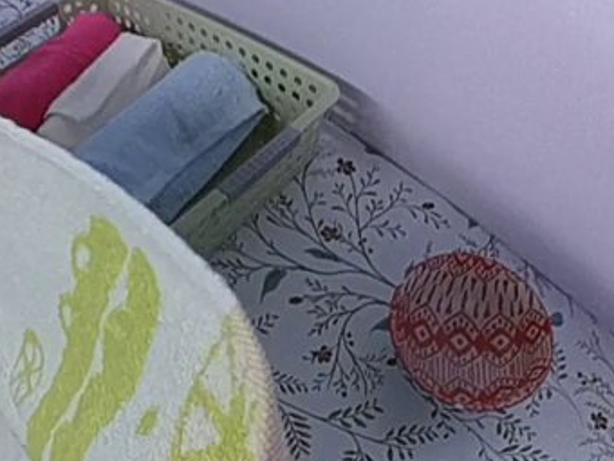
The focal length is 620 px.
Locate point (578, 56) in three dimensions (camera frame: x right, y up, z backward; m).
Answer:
(0.177, 0.115, -0.367)

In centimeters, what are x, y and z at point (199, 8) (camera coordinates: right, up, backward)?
(-10.8, 23.3, -60.9)

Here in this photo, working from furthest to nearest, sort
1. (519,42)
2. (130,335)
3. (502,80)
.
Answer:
1. (502,80)
2. (519,42)
3. (130,335)

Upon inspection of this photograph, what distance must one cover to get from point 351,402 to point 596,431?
7.62 inches

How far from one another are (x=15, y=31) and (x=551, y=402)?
552mm

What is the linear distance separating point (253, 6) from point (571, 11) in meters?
0.30

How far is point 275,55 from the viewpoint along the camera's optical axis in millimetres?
494

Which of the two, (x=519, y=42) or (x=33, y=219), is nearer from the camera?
(x=33, y=219)

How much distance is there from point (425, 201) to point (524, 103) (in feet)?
0.45

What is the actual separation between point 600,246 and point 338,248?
206 millimetres

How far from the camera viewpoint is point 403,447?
396 millimetres

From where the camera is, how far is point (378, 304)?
46.0cm

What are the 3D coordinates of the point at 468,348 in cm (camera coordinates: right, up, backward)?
(11.9, -8.4, -43.6)

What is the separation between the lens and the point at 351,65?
51.6 centimetres

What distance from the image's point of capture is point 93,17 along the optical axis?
0.54m

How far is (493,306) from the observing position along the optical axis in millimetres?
437

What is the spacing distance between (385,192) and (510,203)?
10.8 cm

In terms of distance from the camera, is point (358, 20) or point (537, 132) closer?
point (537, 132)

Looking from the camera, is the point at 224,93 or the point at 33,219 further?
the point at 224,93

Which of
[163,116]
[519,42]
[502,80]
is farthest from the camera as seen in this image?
[163,116]

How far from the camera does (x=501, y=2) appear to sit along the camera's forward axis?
38.5 cm

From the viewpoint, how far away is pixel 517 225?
1.602ft

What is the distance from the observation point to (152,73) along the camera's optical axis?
1.714 feet
